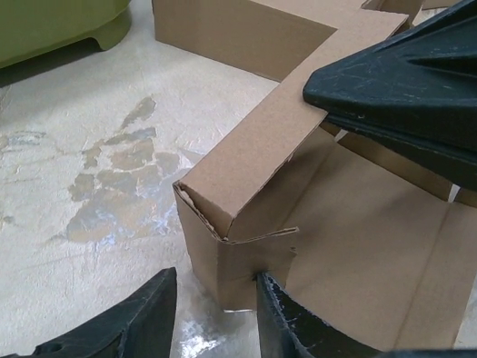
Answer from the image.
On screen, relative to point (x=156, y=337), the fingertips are higher.
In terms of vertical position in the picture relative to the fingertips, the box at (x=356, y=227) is further up.
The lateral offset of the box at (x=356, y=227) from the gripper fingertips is 3.1 in to the right.
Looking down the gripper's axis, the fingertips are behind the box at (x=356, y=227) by 2.2 in.
